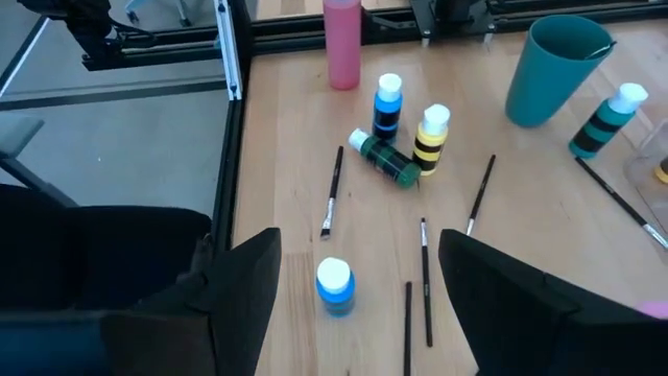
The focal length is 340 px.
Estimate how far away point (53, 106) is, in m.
1.796
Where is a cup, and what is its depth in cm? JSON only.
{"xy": [557, 63], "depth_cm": 36.9}
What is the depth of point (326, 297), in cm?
29.2
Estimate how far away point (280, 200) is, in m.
0.432
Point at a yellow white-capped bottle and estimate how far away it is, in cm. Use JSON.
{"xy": [432, 128], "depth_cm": 36.9}
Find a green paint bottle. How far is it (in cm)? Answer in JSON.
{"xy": [381, 155], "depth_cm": 42.3}
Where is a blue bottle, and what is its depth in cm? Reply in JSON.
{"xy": [388, 99], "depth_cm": 40.3}
